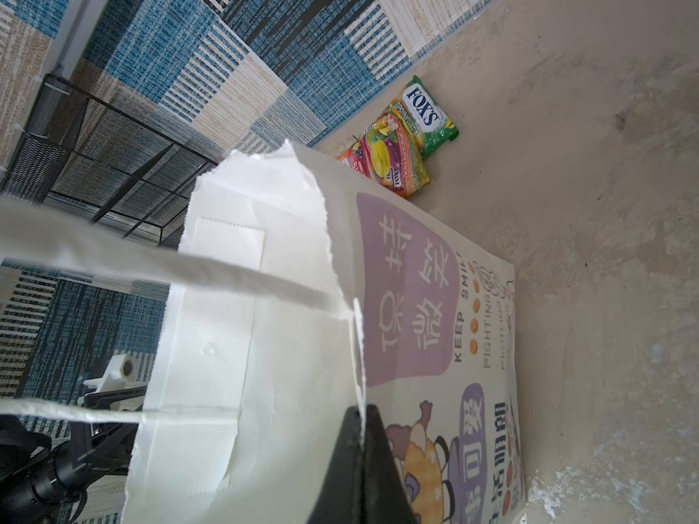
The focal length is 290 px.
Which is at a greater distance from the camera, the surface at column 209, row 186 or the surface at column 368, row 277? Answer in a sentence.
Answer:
That's the surface at column 209, row 186.
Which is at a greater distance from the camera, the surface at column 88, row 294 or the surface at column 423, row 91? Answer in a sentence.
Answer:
That's the surface at column 88, row 294.
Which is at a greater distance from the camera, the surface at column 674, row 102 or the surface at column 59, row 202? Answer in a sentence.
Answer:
That's the surface at column 59, row 202.
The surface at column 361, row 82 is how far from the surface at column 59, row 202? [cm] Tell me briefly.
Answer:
~78.8 cm
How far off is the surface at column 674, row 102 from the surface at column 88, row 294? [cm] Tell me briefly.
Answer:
Approximately 111.3 cm.
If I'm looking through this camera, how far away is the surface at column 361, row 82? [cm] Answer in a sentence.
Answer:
Its depth is about 57.9 cm.
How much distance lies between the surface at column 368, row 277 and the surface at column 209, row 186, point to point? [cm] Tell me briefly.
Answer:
Best guess: 13.2 cm.
